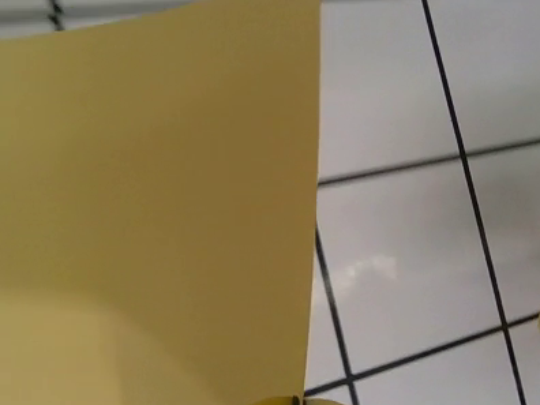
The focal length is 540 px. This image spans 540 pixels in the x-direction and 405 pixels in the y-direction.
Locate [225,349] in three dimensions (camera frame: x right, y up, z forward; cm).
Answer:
(-2.0, -6.7, 24.5)

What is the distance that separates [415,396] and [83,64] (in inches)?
9.09

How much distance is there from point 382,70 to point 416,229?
0.090 meters

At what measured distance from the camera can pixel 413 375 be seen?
277mm

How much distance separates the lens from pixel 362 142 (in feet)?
0.947

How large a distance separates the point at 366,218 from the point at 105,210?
130 millimetres

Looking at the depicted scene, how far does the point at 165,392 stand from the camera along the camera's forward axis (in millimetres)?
235

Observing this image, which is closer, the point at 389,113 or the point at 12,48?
the point at 12,48

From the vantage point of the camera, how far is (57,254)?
233mm

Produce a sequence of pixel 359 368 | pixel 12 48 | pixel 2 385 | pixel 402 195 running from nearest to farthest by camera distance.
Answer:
1. pixel 2 385
2. pixel 12 48
3. pixel 359 368
4. pixel 402 195

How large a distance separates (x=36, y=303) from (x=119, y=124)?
0.282ft

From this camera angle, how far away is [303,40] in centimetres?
28.5

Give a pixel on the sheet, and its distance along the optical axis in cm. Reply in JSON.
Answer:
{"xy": [90, 240], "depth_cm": 23.8}

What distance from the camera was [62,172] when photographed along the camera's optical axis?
24.0 centimetres

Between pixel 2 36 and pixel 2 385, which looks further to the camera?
pixel 2 36

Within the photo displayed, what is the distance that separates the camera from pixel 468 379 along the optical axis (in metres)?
0.285

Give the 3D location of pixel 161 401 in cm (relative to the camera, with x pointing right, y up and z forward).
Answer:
(-4.7, -8.7, 23.4)

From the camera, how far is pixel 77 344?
228 mm
